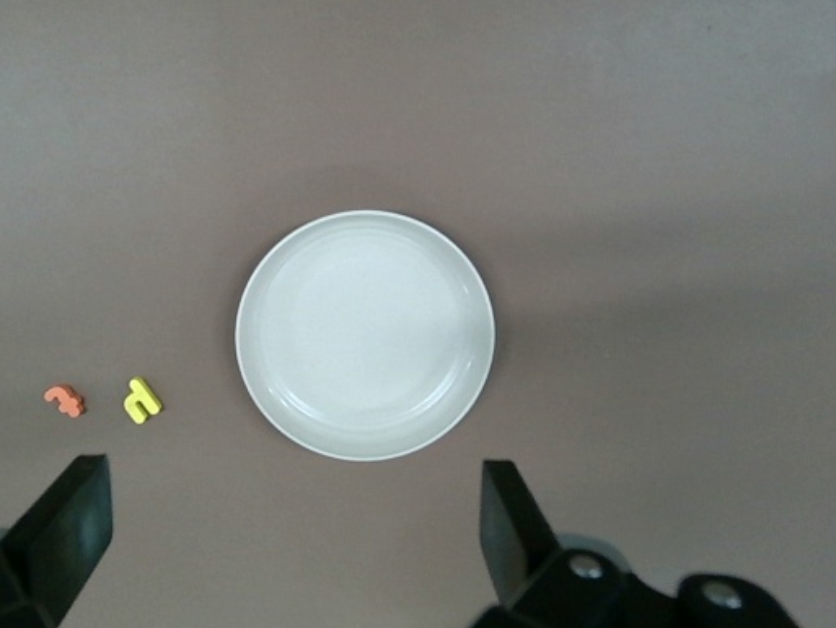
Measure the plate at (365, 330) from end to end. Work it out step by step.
Physical size: about 19.8 cm
Opposite edges: (237, 336), (494, 336)
Apparent size = 494 - 237 = 257 px
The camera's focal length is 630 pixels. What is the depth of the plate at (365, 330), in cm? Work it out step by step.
Distance from the camera = focal length * physical size / apparent size = 630 * 19.8 / 257 = 48.5 cm
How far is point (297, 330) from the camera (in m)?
0.501
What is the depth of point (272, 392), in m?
0.500
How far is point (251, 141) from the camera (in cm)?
48.2
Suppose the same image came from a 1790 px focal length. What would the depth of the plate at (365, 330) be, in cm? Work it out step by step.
Distance from the camera = focal length * physical size / apparent size = 1790 * 19.8 / 257 = 137.9 cm
